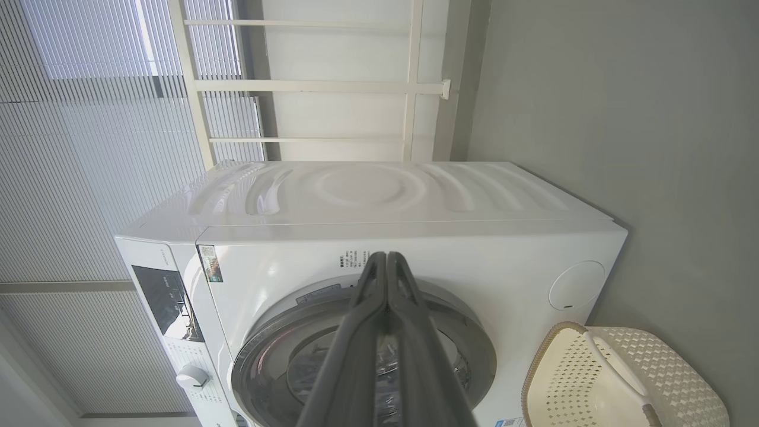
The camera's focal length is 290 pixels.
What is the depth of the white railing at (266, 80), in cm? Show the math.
Actual size ~ 80.5 cm
Edge pixels: (185, 84), (417, 75)
Size in the image = sqrt((417 - 185)**2 + (84 - 75)**2) = 232 px
Distance from the camera = focal length * actual size / size in the image = 290 * 80.5 / 232 = 100.6 cm
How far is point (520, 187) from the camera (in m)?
0.606
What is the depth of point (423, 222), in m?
0.456
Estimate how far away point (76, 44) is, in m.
0.985
